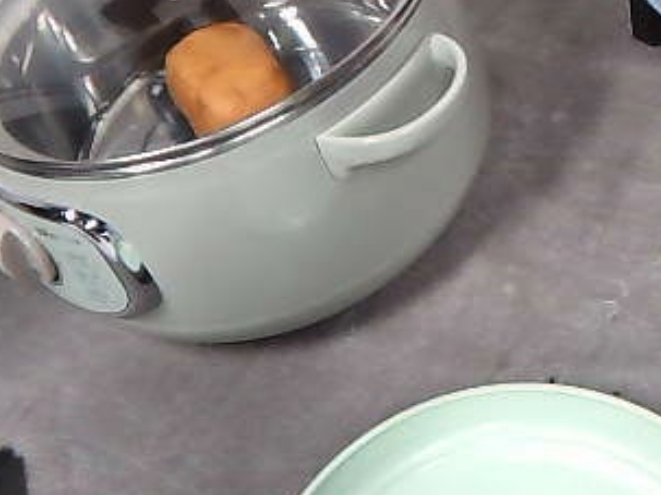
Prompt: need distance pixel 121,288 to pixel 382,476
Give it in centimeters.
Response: ~13.8 cm

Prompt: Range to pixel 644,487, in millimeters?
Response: 370 mm.

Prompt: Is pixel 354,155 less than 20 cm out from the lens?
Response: no

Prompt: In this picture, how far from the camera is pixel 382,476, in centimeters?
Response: Roughly 40.1 cm from the viewpoint.

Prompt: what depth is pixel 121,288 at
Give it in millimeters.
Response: Around 432 mm.

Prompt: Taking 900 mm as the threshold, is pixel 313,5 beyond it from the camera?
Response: no

